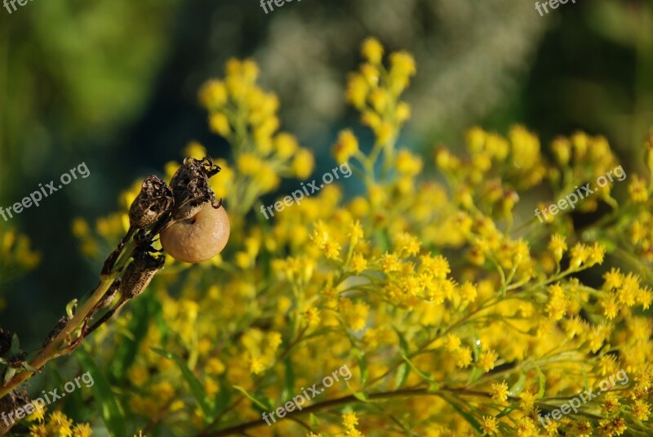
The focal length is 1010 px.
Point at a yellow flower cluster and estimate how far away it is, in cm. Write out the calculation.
Position in the image: (251, 136)
Endpoints: (227, 62), (269, 191)
Apparent size = sqrt((269 - 227)^2 + (191 - 62)^2) = 136 px
Real size: about 3.6 cm
Distance = focal length * real size / apparent size = 1010 * 3.6 / 136 = 26.7 cm
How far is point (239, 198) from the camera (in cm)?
26.9
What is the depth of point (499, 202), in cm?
24.5
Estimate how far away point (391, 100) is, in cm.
27.1
